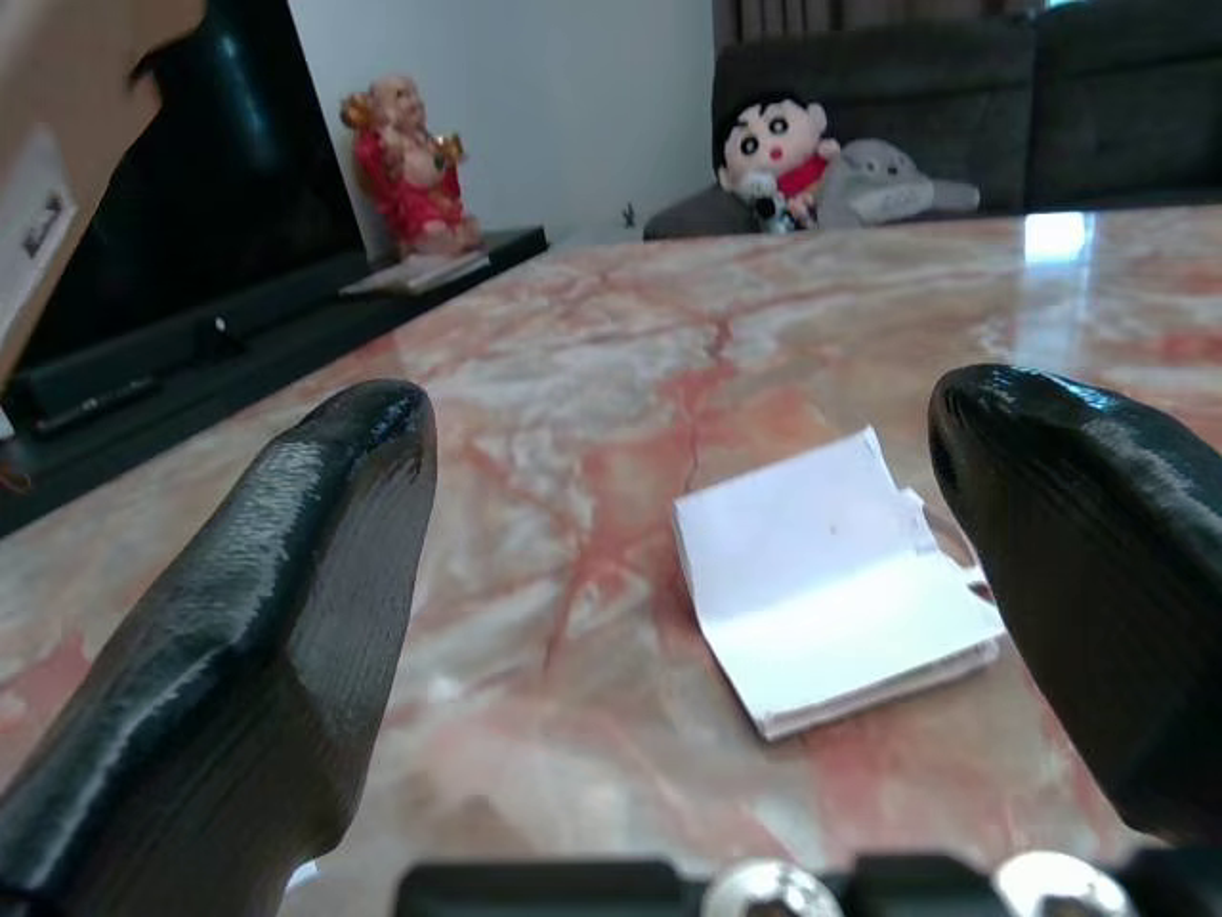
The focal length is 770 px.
the paper at column 821, row 581 grip opening (centimeters): 9.2
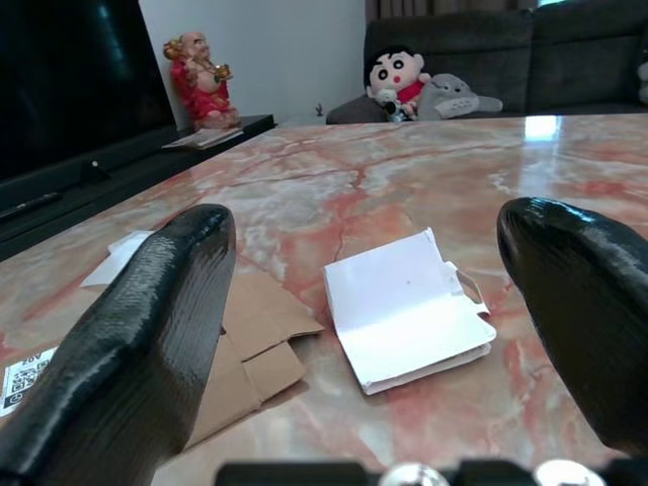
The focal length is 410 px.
the folded paper at column 405, row 305 grip opening (centimeters): 9.3
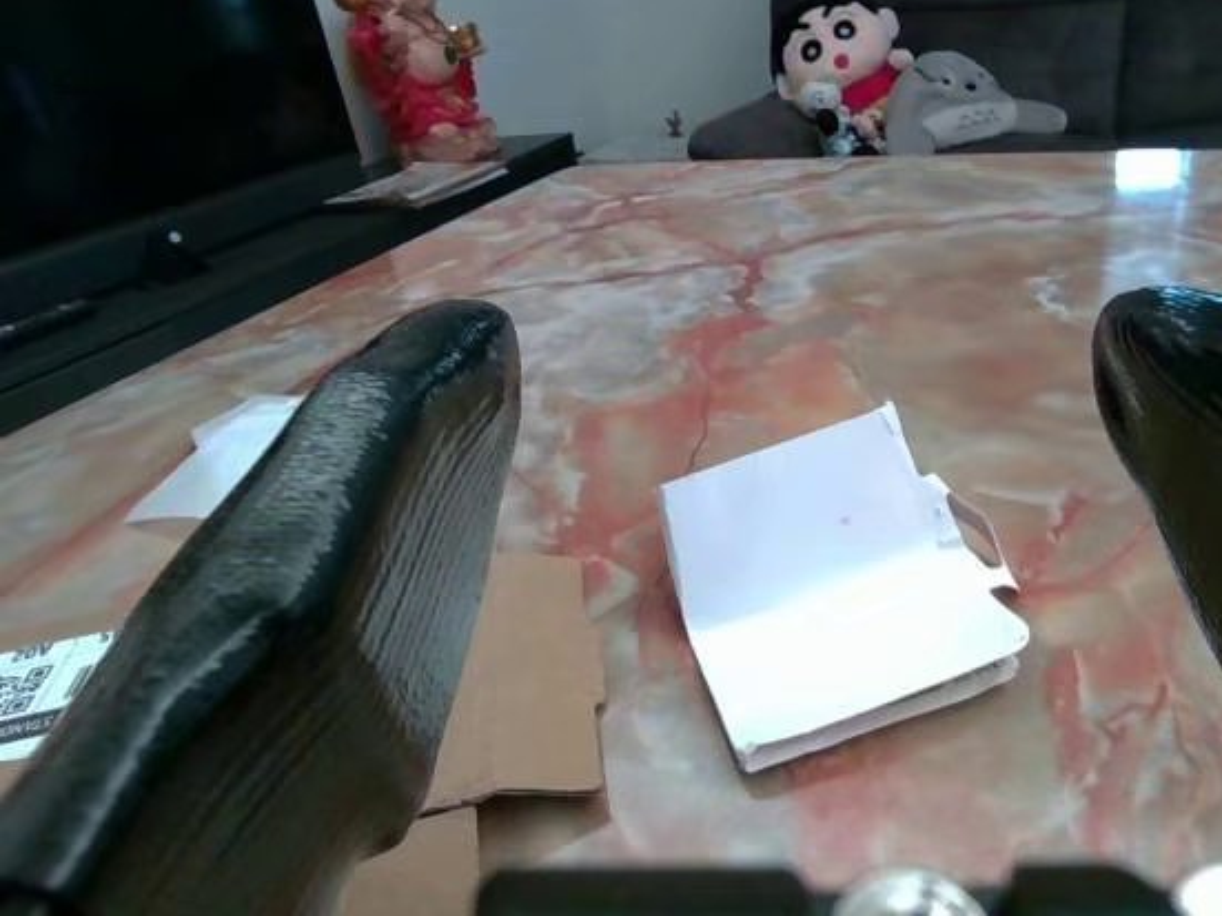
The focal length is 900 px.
the white paper at column 832, row 586 grip opening (centimeters): 10.6
